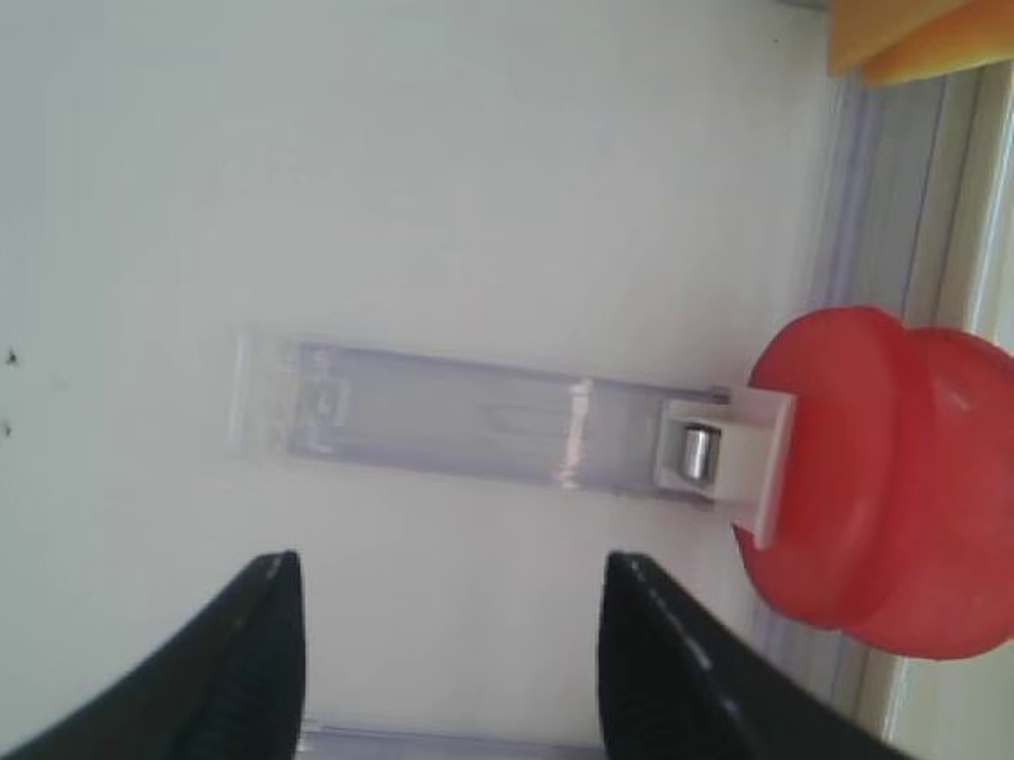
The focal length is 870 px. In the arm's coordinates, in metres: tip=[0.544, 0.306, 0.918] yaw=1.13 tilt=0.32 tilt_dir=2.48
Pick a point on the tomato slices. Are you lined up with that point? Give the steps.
Tomato slices: pixel (883, 480)
Going straight down, the gripper lands at: (412, 453)
Offset right in the image ~ 0.095 m
Offset up in the image ~ 0.004 m
Image right, in the arm's axes = (cos(yaw), sin(yaw)) = (cos(1.13), sin(1.13)) = (0.427, 0.904)
Image up, in the arm's axes = (-sin(yaw), cos(yaw)) = (-0.904, 0.427)
Move = offset right * image right + offset up * image up = 0.095 * (0.427, 0.904) + 0.004 * (-0.904, 0.427) = (0.037, 0.088) m
New position = tip + move = (0.544, 0.306) + (0.037, 0.088) = (0.581, 0.394) m
Length of the move = sqrt(0.037**2 + 0.088**2) = 0.095 m
Lined up (within 0.02 m)? 0.095 >= 0.02, so no
